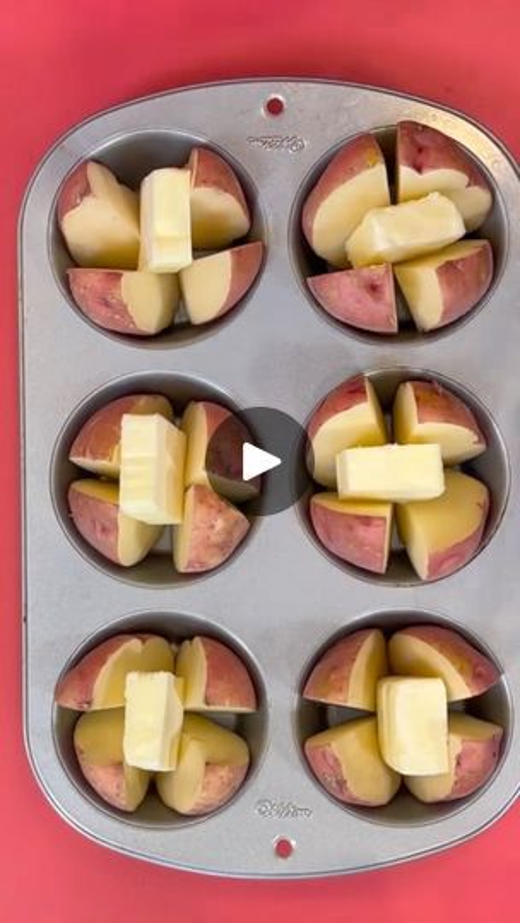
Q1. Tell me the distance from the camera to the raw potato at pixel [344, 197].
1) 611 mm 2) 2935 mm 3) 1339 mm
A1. 1)

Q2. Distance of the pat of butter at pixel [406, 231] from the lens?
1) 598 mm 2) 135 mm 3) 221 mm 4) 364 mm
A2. 1)

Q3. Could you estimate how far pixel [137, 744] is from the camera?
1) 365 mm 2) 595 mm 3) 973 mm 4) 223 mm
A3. 2)

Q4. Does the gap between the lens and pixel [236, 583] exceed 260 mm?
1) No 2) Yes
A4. 2)

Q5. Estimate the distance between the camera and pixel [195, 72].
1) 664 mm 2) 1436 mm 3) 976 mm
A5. 1)

